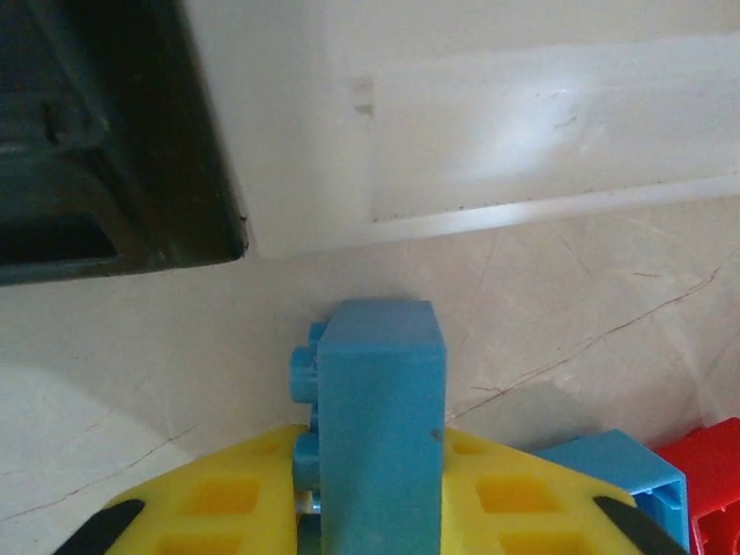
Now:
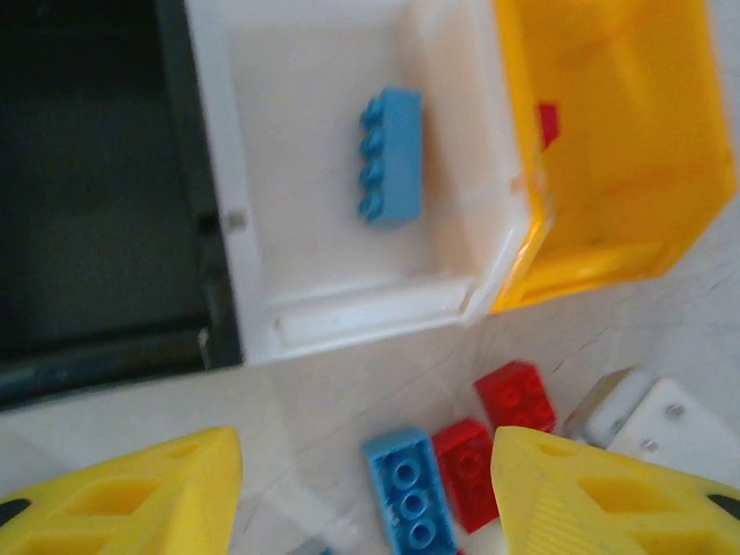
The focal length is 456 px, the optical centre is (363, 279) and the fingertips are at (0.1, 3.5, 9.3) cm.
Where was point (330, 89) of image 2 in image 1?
out of view
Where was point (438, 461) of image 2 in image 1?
[694, 533]
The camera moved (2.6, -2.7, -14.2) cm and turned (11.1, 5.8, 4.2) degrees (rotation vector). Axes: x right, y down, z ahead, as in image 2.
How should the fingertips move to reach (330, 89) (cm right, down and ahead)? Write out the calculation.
Same point in image 1: out of view, so can't triangulate
Depth ~ 24.5 cm
Right of the camera = (x - centre x) * depth / focal length = (330 - 363) * 24.5 / 456 = -1.8 cm
Down from the camera = (y - centre y) * depth / focal length = (89 - 279) * 24.5 / 456 = -10.2 cm
From the fingertips = (right, down, depth) - fingertips = (-1.8, -10.2, 24.5) - (0.1, 3.5, 9.3) = (-1.9, -13.7, 15.2) cm
If I closed now, would that point be between the fingertips? no
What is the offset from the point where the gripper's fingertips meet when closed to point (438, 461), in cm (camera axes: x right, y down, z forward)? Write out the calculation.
Same point in image 1: (694, 533)
Lens distortion: small
Without the rotation = (694, 533) rotated by (-11.1, -5.8, -4.2) degrees = (686, 613)
Disparity in x = 686 - 438 = 248 px
Pixels from centre = 686 - 363 = 323 px
Depth = (focal length * move right - pixels from centre * move ahead) / disparity = (456 * 2.6 - 323 * (-14.2)) / 248 = (1185.6 - (-4586.6)) / 248 = 5772.2 / 248 = 23.3 cm
Right of the camera = (x - centre x) * depth / focal length = (438 - 363) * 23.3 / 456 = 3.8 cm
Down from the camera = (y - centre y) * depth / focal length = (461 - 279) * 23.3 / 456 = 9.3 cm
From the fingertips = (right, down, depth) - fingertips = (3.8, 9.3, 23.3) - (0.1, 3.5, 9.3) = (3.7, 5.8, 14.0) cm
If I closed now, would that point be between the fingertips? no
